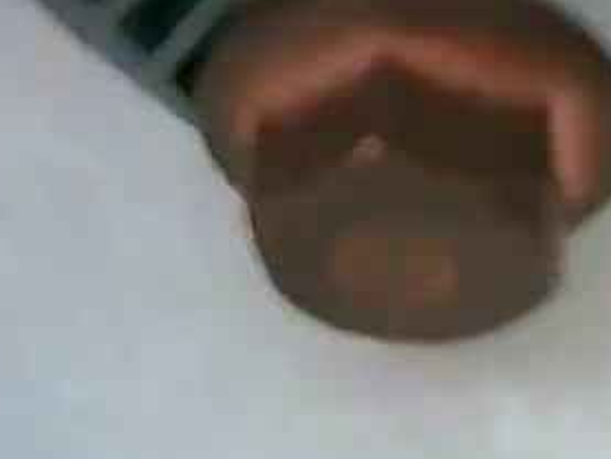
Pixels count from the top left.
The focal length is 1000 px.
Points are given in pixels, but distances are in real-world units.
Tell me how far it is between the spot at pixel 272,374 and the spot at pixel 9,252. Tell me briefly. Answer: Around 1.2 inches, point to point.
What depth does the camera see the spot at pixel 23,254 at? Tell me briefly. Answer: Approximately 4.2 inches.
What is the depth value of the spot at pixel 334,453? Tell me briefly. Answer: About 4.6 inches.
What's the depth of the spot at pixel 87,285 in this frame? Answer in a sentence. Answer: It's roughly 4.3 inches from the lens.
